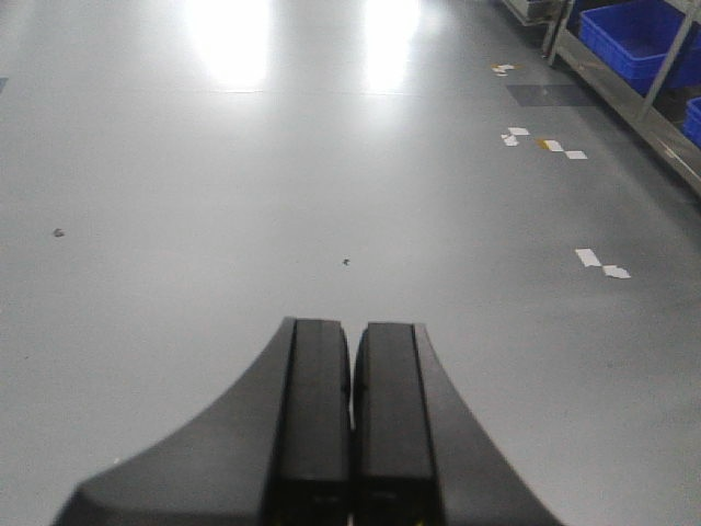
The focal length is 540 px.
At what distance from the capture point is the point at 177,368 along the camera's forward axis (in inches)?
46.68

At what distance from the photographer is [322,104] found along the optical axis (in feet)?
6.713

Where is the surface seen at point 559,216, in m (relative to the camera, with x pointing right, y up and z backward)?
(0.673, 0.069, -1.656)

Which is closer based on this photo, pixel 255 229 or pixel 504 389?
pixel 504 389

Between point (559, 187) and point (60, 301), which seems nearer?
point (60, 301)

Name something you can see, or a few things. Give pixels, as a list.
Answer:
- metal rack [657,104]

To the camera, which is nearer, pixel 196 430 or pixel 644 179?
pixel 196 430

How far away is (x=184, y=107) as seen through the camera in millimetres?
1945

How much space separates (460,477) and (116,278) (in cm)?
141.4

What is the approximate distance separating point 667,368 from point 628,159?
2.985 ft

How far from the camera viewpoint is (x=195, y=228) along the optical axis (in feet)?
4.956

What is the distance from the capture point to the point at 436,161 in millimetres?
1840

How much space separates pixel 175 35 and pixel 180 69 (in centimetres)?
34.0

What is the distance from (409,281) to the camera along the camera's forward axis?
4.686 feet

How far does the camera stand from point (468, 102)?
7.068 feet

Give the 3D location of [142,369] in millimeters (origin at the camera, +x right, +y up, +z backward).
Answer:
(-421, -283, -1177)

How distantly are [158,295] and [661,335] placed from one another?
1225mm

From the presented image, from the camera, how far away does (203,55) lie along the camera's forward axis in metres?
2.254
